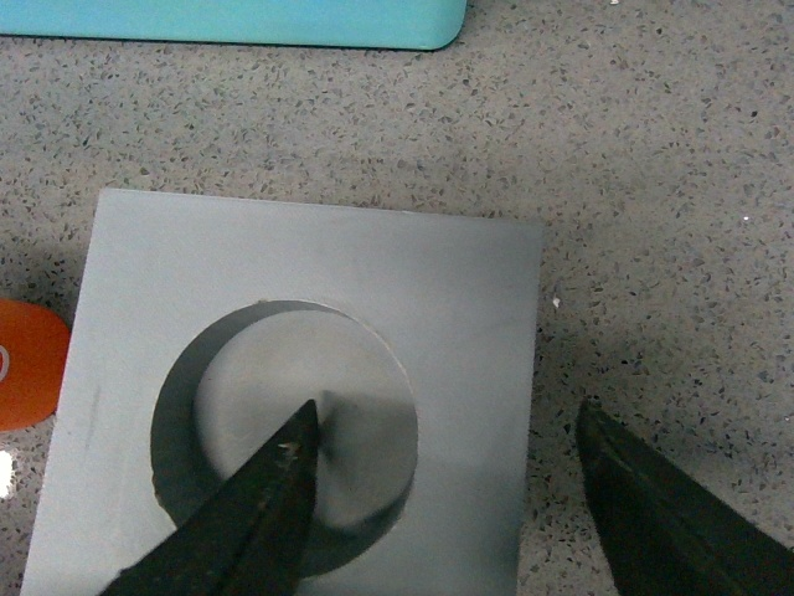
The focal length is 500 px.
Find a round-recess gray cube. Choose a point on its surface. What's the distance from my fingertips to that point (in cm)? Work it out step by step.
Where the fingertips would meet: pixel (436, 415), depth ~ 10.0 cm
Round-recess gray cube: pixel (470, 284), depth ~ 9.3 cm
Ahead = object depth - fingertip depth = 9.3 - 10.0 = -0.7 cm
Right of the fingertips ~ 0.6 cm
Down from the fingertips ~ -2.6 cm
Distance = sqrt(ahead**2 + right**2 + down**2) = sqrt((-0.7)**2 + 0.6**2 + (-2.6)**2) = 2.8 cm
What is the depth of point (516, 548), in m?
0.085
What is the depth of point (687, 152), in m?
0.176
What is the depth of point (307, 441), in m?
0.087
